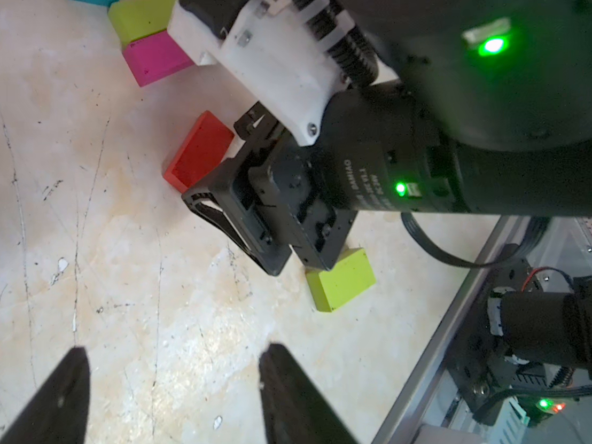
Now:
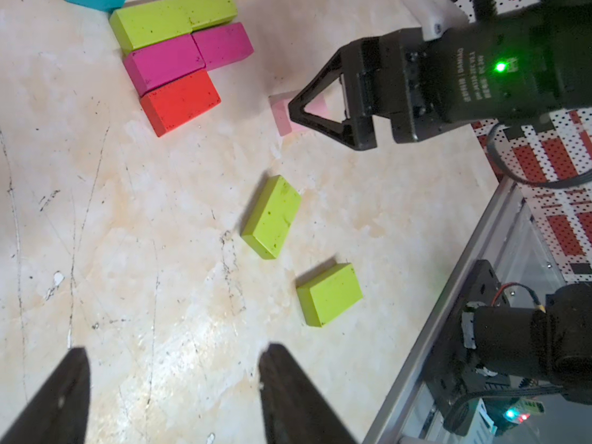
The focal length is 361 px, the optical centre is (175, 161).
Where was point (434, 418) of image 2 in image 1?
[458, 407]
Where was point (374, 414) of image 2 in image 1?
[392, 401]
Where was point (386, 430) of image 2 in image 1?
[405, 418]
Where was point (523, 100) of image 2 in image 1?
moved
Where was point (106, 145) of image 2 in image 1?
[107, 135]
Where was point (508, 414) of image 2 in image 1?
[541, 404]
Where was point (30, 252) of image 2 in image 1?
[34, 239]
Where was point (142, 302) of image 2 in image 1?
[146, 287]
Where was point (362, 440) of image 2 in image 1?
[376, 431]
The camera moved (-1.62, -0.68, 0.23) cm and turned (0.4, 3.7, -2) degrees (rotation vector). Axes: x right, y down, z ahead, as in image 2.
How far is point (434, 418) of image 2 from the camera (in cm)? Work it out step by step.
Match in image 1: (458, 407)
Lens distortion: small, but non-square pixels can throw off triangulation
Estimated depth ≈ 34.5 cm
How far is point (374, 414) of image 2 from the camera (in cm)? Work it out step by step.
Match in image 1: (392, 401)
Lens distortion: small, but non-square pixels can throw off triangulation
Estimated depth ≈ 31.2 cm
